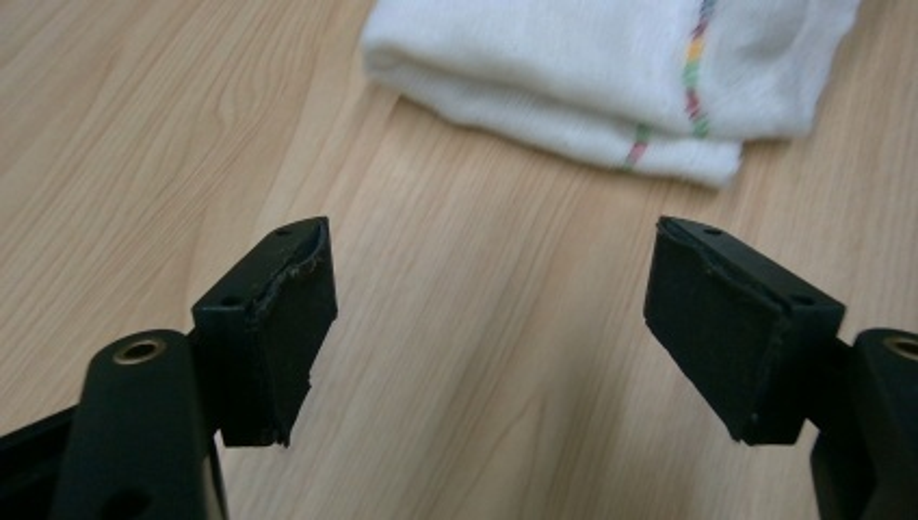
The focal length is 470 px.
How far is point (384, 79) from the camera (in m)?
0.161
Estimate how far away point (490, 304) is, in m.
0.142
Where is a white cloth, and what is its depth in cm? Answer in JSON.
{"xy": [628, 83], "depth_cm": 14.0}
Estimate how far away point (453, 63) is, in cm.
14.8
